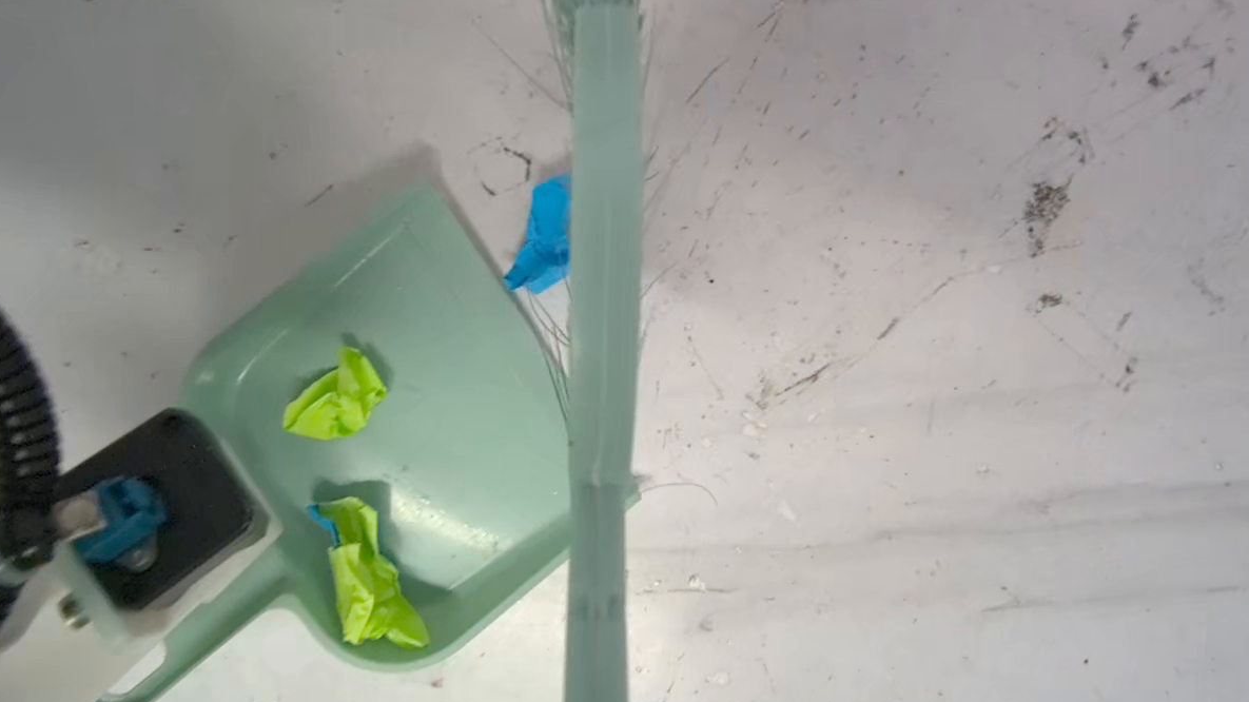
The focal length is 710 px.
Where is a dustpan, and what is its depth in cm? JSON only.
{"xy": [455, 459], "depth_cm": 29.3}
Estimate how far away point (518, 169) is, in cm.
27.9
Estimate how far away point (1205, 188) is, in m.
0.281
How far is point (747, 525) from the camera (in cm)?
29.6
